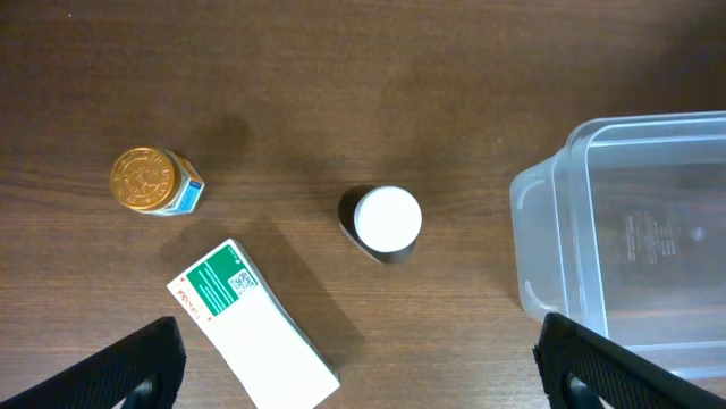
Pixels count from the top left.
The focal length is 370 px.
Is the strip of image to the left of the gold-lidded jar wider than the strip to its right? no
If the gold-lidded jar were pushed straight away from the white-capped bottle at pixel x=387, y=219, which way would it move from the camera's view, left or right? left
